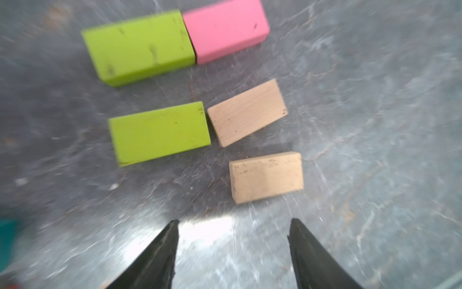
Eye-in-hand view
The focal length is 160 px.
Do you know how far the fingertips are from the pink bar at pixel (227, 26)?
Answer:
about 0.130 m
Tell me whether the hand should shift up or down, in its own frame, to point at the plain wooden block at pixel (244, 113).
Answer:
up
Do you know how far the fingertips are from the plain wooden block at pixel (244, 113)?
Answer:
about 0.075 m
